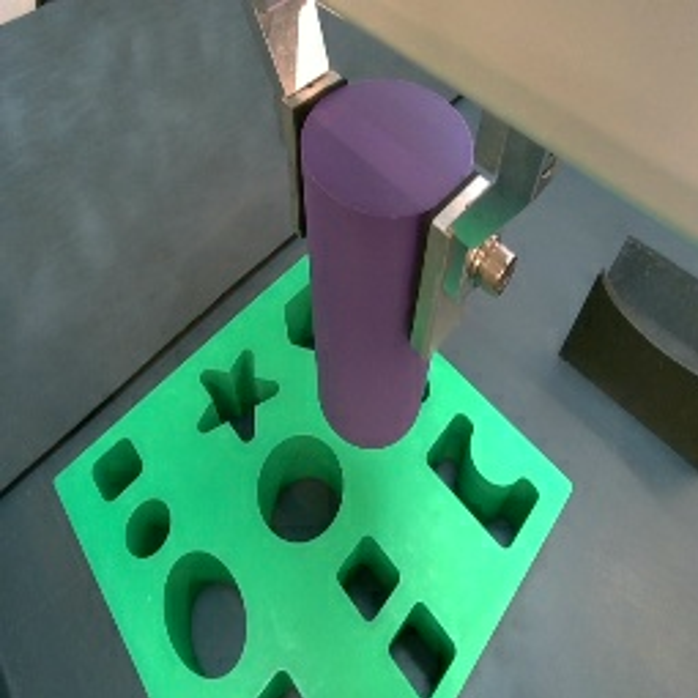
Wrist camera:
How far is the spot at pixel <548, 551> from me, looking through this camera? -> 11.3 in
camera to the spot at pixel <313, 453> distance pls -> 11.3 in
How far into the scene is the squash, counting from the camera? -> Not in view
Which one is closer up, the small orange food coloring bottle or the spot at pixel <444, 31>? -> Small orange food coloring bottle not visible
